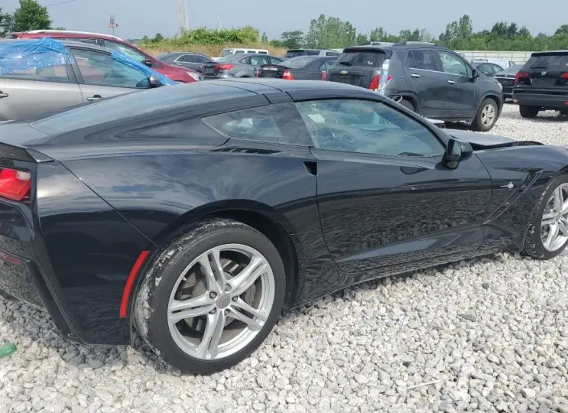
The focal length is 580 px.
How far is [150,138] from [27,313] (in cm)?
144

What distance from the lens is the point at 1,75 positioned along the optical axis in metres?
6.29

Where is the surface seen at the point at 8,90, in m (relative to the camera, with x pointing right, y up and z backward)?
(-2.98, 1.25, -6.27)

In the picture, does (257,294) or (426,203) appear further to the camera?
(426,203)

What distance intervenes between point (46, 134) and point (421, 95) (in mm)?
8382

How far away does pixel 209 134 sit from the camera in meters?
2.86

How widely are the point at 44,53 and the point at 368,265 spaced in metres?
5.10

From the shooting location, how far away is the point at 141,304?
2.58 m

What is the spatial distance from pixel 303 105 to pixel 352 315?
4.30ft

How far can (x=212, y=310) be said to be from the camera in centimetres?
279

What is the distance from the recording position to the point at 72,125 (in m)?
2.79

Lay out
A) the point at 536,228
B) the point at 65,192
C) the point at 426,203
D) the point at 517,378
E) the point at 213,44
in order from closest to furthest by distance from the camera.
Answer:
the point at 65,192
the point at 517,378
the point at 426,203
the point at 536,228
the point at 213,44

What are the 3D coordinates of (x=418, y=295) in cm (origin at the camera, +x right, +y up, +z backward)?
(89, -59, -383)

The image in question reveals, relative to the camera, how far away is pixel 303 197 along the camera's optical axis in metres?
2.97

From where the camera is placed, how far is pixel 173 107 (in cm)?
297

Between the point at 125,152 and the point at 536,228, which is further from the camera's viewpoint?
the point at 536,228

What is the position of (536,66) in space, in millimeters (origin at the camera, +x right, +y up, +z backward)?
(5696, 3148, -13168)

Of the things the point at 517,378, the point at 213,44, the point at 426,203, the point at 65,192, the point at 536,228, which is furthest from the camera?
the point at 213,44

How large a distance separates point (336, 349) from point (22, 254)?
1.69m

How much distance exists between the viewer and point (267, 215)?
9.33 feet

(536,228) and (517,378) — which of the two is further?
(536,228)

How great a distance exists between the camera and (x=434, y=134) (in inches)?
149

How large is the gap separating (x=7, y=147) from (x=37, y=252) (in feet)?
1.69
